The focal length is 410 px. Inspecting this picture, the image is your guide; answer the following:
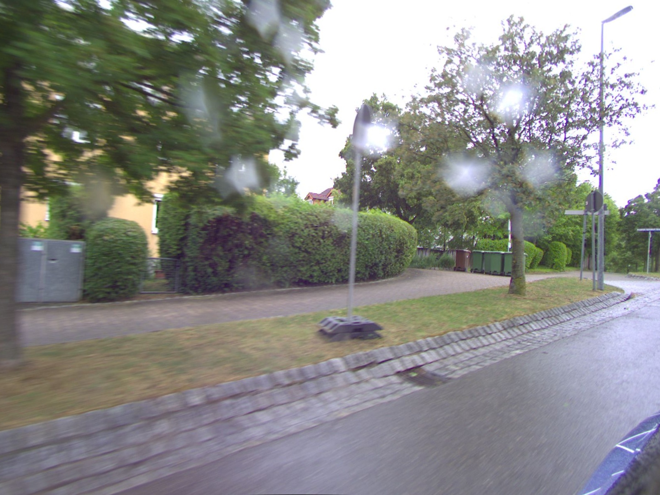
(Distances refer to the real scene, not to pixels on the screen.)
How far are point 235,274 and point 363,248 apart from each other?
4.54 m

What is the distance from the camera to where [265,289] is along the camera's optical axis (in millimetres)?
10463

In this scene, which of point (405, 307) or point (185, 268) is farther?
point (185, 268)

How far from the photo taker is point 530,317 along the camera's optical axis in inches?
301

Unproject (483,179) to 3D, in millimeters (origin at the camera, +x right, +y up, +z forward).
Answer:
(3351, 1442, 9270)

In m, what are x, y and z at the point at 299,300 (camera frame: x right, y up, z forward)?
(-0.70, -1.15, 9.25)

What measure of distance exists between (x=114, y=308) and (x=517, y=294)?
28.1 ft

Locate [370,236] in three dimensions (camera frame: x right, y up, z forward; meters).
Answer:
(1.27, 0.32, 13.11)

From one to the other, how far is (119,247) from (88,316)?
1.74 m

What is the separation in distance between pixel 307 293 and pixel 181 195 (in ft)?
17.4

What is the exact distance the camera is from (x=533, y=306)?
8276 mm

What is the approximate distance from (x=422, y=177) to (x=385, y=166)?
1136 cm

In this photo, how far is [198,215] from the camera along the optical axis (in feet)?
17.8

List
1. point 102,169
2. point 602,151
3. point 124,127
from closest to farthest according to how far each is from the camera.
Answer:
1. point 124,127
2. point 102,169
3. point 602,151

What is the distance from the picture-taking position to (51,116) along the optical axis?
160 inches

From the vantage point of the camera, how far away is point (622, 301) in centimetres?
1123

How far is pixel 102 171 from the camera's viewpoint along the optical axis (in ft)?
18.1

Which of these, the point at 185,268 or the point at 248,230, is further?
the point at 248,230

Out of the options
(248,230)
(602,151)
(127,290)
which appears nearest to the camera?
(127,290)

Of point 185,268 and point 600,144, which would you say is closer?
point 185,268

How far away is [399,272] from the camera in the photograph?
1563 cm

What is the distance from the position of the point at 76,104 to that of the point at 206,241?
668 centimetres

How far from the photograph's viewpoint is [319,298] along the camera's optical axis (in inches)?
379
